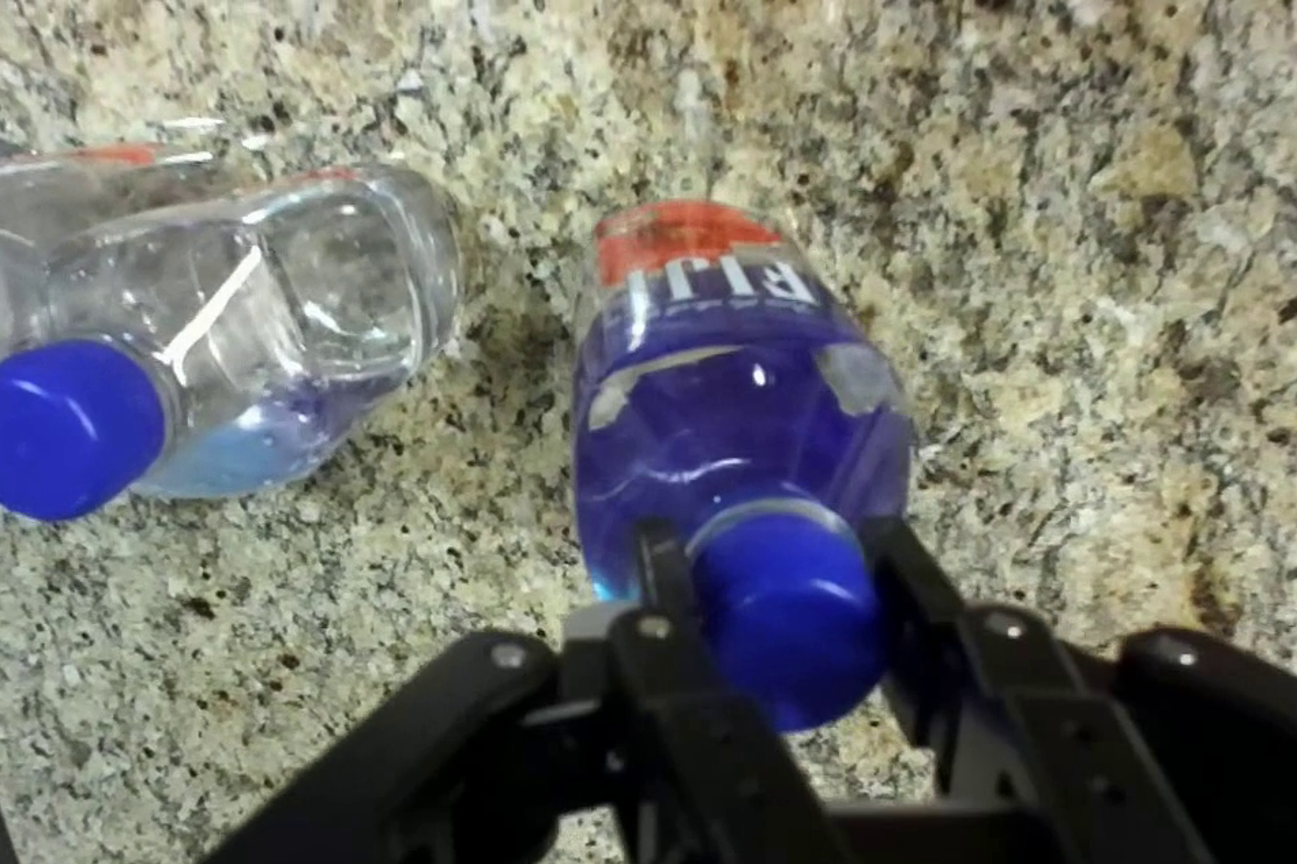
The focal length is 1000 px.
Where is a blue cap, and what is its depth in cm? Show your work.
Pixel: (61, 417)
Edge pixels: (19, 353), (104, 503)
Size in the image = √((104 - 19)² + (503 - 353)²) = 172 px
Real size ≈ 3.0 cm
Depth = focal length × real size / size in the image = 1000 × 3.0 / 172 = 17.4 cm
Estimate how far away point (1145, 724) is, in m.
0.119
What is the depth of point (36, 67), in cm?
33.2
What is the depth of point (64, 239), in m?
0.238
